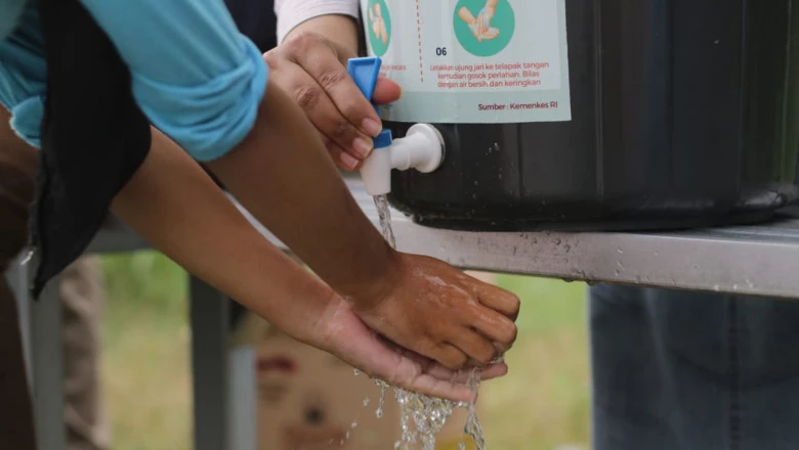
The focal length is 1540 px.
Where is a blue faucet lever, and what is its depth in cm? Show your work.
Pixel: (367, 88)
Opposite edges: (361, 58), (384, 147)
Apparent size = √((384 − 361)² + (147 − 58)²) = 92 px
Physical size ≈ 5.2 cm
Depth = focal length × physical size ÷ apparent size = 1540 × 5.2 ÷ 92 = 87.0 cm
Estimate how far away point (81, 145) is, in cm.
75.6
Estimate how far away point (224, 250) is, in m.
0.90
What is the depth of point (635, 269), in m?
0.84
